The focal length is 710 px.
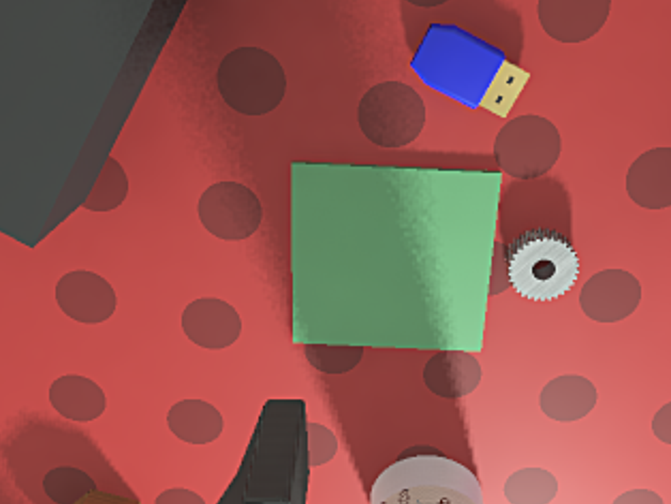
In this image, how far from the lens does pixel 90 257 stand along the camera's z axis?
235 millimetres

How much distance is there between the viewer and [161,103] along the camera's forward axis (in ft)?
0.693

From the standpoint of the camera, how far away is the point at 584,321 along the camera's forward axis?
23.1cm

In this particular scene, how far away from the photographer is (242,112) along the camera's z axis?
210 millimetres

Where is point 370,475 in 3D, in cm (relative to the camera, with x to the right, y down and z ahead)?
(1.3, 8.3, 26.6)

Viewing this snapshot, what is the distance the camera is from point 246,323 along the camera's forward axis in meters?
0.242

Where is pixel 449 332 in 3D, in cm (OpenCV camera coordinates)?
(3.8, 2.7, 23.4)

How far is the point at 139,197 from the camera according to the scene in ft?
0.738

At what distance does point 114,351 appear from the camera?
25.0 cm

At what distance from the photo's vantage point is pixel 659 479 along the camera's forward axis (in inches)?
10.13
